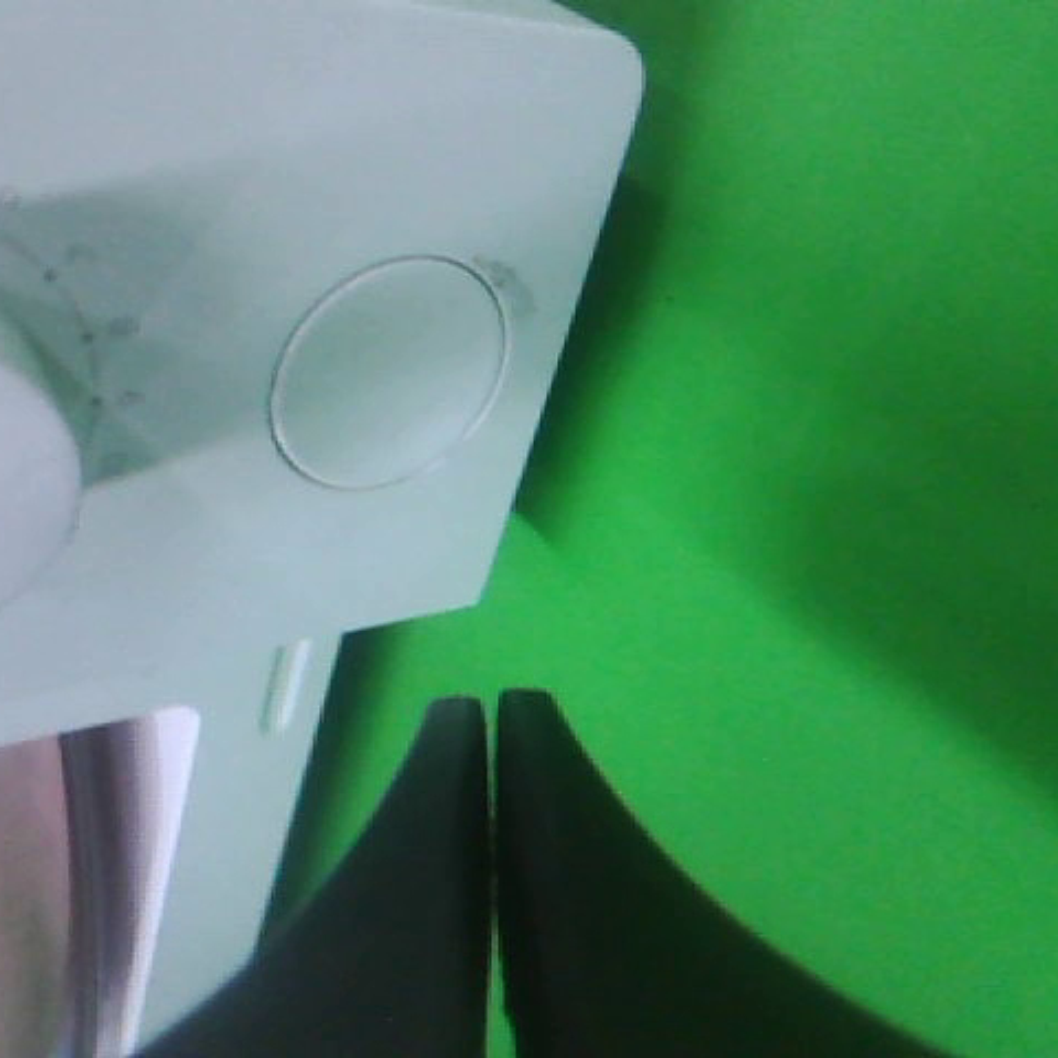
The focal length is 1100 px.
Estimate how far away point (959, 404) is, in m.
0.129
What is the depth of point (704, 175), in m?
0.155
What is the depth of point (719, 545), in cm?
16.2
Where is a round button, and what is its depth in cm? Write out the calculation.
Location: (391, 369)
Edges: (291, 463), (486, 284)
Apparent span = √((486 − 291)² + (463 − 284)²) = 265 px
True span ≈ 3.4 cm
Depth = focal length × true span / apparent span = 1100 × 3.4 / 265 = 14.1 cm
